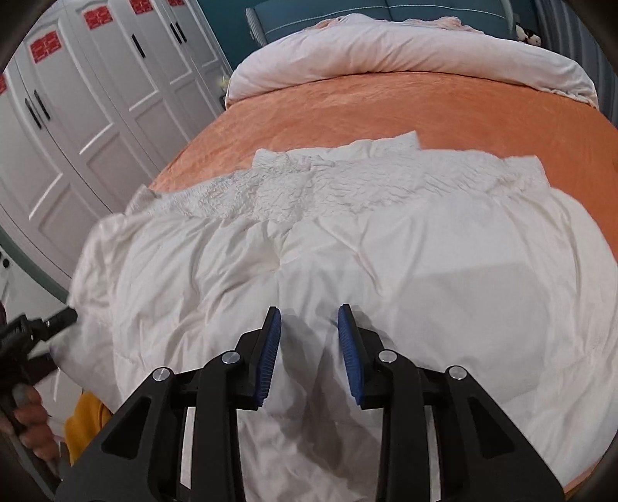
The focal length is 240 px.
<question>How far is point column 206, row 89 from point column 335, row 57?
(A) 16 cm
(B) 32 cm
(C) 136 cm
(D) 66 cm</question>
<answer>(C) 136 cm</answer>
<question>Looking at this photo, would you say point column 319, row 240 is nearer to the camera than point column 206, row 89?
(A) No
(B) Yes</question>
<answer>(B) Yes</answer>
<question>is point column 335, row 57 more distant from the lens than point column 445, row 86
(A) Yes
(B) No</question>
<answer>(A) Yes</answer>
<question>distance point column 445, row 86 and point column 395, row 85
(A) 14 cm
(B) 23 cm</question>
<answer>(A) 14 cm</answer>
